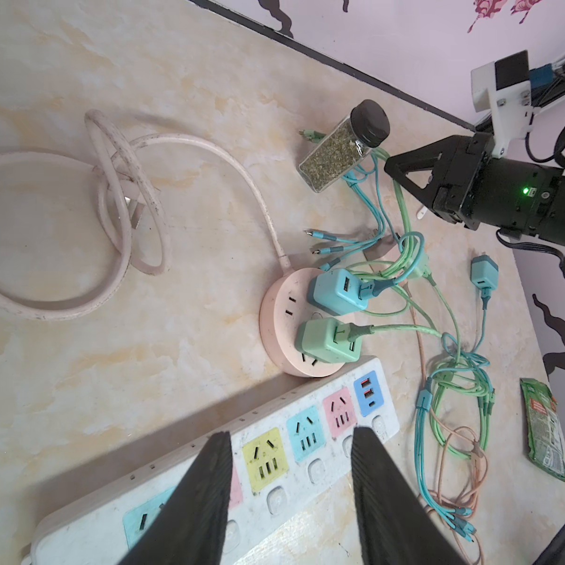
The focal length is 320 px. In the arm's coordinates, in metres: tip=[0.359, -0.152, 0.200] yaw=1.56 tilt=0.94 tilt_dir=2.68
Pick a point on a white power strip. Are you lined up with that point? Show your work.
White power strip: pixel (292, 438)
Where the gripper would land if lowered straight down: (161, 413)
Gap right in the picture ≈ 0.103 m
Gap up in the picture ≈ -0.021 m
Picture right, in the arm's axes = (cos(yaw), sin(yaw)) = (cos(1.56), sin(1.56)) = (0.011, 1.000)
Picture up, in the arm's axes = (-sin(yaw), cos(yaw)) = (-1.000, 0.011)
Move = gap right × picture right + gap up × picture up = 0.103 × (0.011, 1.000) + (-0.021) × (-1.000, 0.011) = (0.022, 0.103) m
New position = tip + move = (0.359, -0.152) + (0.022, 0.103) = (0.381, -0.049) m
Distance to move = √(0.022² + 0.103²) = 0.105 m
Lined up (within 0.02 m)? 0.105 ≥ 0.02, so no
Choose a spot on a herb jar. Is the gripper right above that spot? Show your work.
Herb jar: pixel (365, 128)
Where the gripper would land if lowered straight down: (161, 413)
Gap right in the picture ≈ 0.136 m
Gap up in the picture ≈ 0.238 m
Picture right, in the arm's axes = (cos(yaw), sin(yaw)) = (cos(1.56), sin(1.56)) = (0.011, 1.000)
Picture up, in the arm's axes = (-sin(yaw), cos(yaw)) = (-1.000, 0.011)
Move = gap right × picture right + gap up × picture up = 0.136 × (0.011, 1.000) + 0.238 × (-1.000, 0.011) = (-0.237, 0.139) m
New position = tip + move = (0.359, -0.152) + (-0.237, 0.139) = (0.122, -0.013) m
Distance to move = √((-0.237)² + 0.139²) = 0.275 m
Lined up (within 0.02 m)? 0.275 ≥ 0.02, so no
